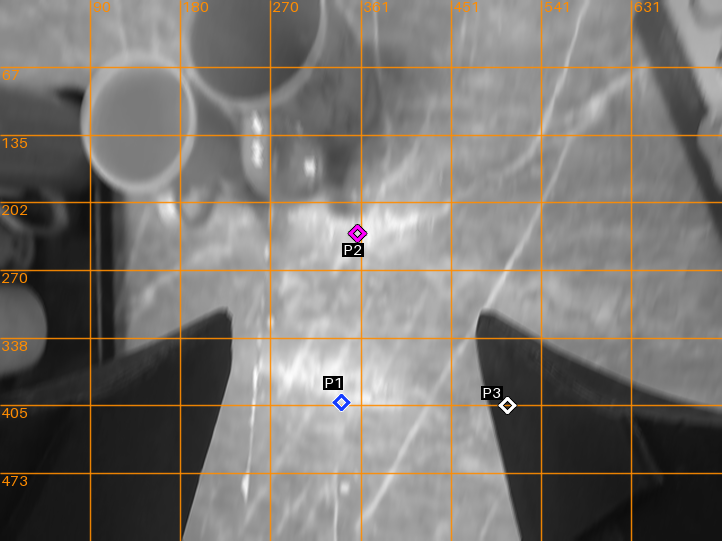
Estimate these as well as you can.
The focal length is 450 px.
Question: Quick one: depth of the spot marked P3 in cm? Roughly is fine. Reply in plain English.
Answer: The spot marked P3 sits about 12 centimetres away.

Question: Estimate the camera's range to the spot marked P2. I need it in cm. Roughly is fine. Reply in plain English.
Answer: Somewhere near 34 centimetres.

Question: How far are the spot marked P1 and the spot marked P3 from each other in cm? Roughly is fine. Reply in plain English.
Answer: Around 25 centimetres, point to point.

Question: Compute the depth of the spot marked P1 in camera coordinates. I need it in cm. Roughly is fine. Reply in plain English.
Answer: 34 centimetres.

